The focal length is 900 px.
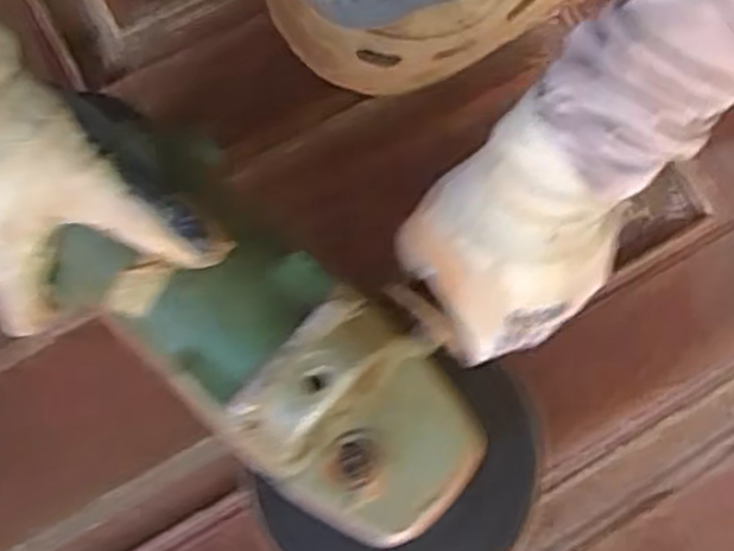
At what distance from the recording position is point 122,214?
0.38 m

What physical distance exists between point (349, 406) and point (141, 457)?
6.45 inches

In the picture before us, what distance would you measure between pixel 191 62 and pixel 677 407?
1.146 feet

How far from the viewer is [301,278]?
0.39 metres

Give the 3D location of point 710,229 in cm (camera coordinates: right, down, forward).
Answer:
(19.9, -2.6, 50.6)

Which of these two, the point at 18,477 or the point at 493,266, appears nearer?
the point at 493,266

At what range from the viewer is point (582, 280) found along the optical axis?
40.2 centimetres

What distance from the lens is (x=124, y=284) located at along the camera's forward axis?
39.4 cm

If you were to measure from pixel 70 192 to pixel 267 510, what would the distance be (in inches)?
7.85

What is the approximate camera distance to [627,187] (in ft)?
1.13

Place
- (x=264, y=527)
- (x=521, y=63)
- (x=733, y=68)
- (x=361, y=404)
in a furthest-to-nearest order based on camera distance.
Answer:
1. (x=521, y=63)
2. (x=264, y=527)
3. (x=361, y=404)
4. (x=733, y=68)

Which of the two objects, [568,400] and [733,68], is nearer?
[733,68]

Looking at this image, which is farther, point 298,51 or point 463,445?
point 298,51

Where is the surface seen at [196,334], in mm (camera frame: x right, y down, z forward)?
(-70, 24, 384)

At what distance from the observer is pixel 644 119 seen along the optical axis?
0.33 meters

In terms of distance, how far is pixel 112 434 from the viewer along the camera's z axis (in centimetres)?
50.9

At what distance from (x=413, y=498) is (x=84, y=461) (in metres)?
0.20

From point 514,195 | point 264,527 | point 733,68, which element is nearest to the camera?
point 733,68

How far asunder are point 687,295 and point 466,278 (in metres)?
0.17

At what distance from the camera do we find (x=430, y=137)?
0.53 m

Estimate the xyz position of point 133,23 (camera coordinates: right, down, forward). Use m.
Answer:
(-0.144, -0.157, 0.567)

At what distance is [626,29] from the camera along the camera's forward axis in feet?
1.06

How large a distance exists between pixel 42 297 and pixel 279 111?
0.576 feet
